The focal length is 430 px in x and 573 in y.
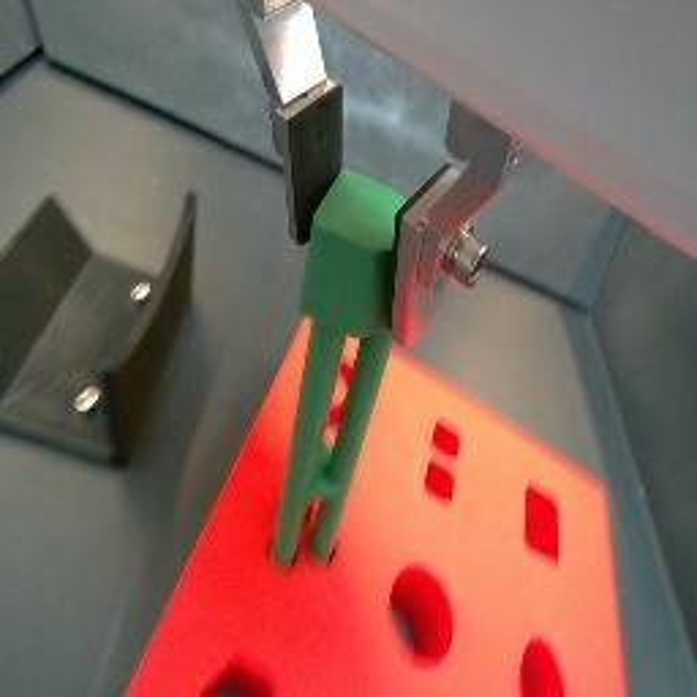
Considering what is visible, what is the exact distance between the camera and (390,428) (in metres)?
0.271

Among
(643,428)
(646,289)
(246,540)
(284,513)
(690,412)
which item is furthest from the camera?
(646,289)

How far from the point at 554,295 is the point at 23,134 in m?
0.552

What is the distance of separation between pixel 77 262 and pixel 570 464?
1.376ft

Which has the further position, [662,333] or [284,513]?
[662,333]

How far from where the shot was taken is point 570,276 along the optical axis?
490mm

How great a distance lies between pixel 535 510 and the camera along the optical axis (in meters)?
0.289

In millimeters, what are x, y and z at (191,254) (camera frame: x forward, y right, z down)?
(309, -108, -51)

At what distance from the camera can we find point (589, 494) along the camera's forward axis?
29.2cm

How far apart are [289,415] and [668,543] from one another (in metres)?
0.325

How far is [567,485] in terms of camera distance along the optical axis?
0.952 ft

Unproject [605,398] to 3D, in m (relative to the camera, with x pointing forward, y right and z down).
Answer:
(0.428, 0.270, 0.038)

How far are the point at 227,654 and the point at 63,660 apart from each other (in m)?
0.092

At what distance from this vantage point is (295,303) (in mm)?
370

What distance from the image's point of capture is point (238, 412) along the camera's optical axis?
30.3 centimetres

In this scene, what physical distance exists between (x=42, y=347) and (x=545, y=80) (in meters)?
0.312

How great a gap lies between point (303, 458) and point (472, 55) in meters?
0.129

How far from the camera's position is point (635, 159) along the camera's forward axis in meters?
0.061

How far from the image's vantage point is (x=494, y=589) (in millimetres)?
237

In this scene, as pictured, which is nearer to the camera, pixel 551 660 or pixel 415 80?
pixel 551 660

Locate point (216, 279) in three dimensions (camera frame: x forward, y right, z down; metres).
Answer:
(0.357, -0.104, -0.044)

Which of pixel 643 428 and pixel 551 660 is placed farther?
pixel 643 428

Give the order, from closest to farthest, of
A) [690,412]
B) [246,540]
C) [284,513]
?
[284,513] → [246,540] → [690,412]
